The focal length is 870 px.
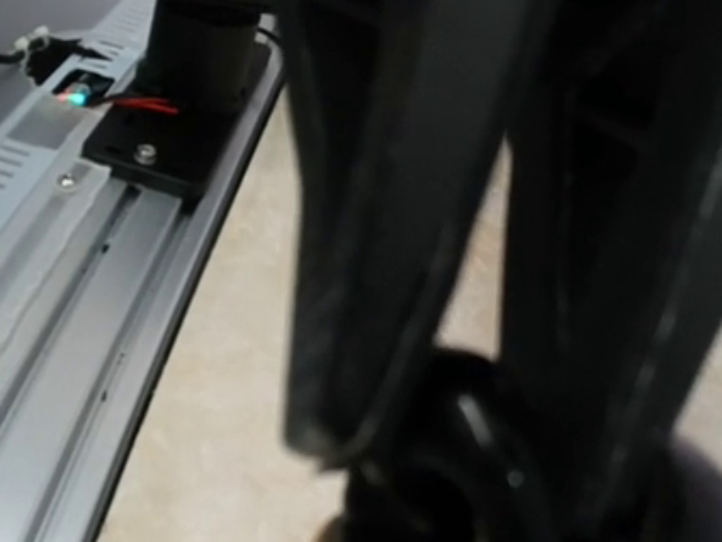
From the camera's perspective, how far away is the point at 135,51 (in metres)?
0.562

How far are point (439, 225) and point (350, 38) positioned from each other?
43mm

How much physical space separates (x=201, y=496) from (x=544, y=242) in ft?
0.801

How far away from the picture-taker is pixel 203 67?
0.485m

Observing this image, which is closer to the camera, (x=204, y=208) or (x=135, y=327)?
(x=135, y=327)

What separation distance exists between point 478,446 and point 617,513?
0.044ft

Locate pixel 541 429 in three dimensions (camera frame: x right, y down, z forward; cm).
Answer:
(1.6, 1.4, 7.7)

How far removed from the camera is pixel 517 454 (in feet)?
0.229

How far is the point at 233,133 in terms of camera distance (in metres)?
0.505

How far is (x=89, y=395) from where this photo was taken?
1.088 feet

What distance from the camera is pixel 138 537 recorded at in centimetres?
29.0

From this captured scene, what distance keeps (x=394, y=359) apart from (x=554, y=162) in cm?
4.7

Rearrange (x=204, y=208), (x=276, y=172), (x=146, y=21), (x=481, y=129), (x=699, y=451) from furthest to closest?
(x=146, y=21) > (x=276, y=172) > (x=204, y=208) > (x=699, y=451) > (x=481, y=129)

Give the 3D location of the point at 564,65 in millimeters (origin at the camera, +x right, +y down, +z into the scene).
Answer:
(26, -26, 108)

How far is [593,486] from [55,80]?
0.501 metres

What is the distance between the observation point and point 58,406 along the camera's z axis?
1.057ft

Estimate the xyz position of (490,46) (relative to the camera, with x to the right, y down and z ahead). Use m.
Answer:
(0.010, -0.017, 0.064)

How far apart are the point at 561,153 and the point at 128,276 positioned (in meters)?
0.317

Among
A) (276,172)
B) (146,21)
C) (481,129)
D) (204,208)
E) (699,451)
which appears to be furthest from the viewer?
(146,21)

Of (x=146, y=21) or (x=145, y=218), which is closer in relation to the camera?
(x=145, y=218)

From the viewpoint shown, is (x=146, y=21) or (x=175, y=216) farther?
(x=146, y=21)

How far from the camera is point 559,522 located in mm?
71

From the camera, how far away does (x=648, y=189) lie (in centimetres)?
7.5
